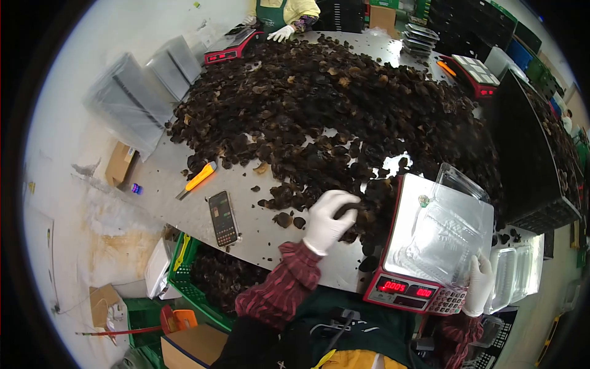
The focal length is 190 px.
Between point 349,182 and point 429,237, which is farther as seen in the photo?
point 349,182

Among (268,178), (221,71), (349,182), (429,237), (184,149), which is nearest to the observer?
(429,237)

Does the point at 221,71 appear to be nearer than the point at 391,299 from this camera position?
No

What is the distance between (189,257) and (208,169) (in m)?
0.59

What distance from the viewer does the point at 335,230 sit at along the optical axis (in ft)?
1.09

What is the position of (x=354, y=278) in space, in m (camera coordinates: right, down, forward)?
(0.106, 0.209, 0.431)

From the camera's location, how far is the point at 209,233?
51.3cm

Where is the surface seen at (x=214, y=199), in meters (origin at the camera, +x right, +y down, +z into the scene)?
(-0.301, 0.018, 0.533)

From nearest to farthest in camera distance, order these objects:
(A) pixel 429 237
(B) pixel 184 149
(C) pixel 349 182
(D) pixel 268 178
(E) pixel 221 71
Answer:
(A) pixel 429 237
(C) pixel 349 182
(D) pixel 268 178
(B) pixel 184 149
(E) pixel 221 71

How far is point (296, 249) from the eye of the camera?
34.0cm

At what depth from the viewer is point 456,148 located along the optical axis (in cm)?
45.4

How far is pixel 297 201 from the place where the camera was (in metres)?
0.50

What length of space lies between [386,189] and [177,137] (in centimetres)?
86.7

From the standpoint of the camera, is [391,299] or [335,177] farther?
[335,177]

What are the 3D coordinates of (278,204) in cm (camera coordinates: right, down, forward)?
(-8.9, 2.7, 50.4)

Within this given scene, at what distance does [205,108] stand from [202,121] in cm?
11.7

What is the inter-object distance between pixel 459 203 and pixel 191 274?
4.033 ft

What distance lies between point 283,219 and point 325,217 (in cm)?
18.6

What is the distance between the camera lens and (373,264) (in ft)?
1.37

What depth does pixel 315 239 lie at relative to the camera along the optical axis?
12.93 inches

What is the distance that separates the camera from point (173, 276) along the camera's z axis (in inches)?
28.51

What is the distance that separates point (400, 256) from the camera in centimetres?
33.5

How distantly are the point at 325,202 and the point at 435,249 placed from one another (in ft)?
0.85
